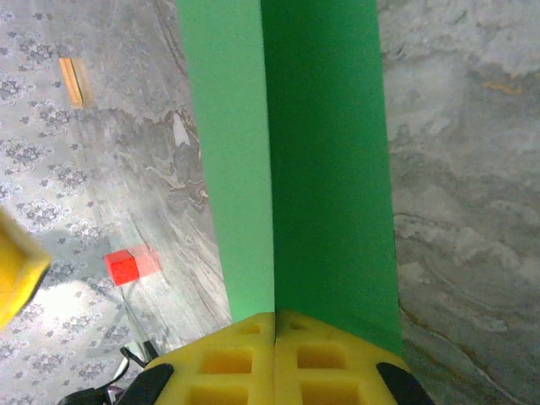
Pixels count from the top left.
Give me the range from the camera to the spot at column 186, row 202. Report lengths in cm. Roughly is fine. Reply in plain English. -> 20 centimeters from the camera.
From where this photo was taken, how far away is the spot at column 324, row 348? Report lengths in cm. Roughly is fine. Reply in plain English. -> Looks like 7 centimeters.
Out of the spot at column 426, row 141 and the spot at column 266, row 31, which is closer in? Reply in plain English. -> The spot at column 426, row 141 is closer.
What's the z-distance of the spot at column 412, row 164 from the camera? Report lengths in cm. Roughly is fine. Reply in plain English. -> It's 7 centimeters away.
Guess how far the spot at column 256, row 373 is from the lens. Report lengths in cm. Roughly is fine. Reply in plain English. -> Its depth is about 6 centimeters.
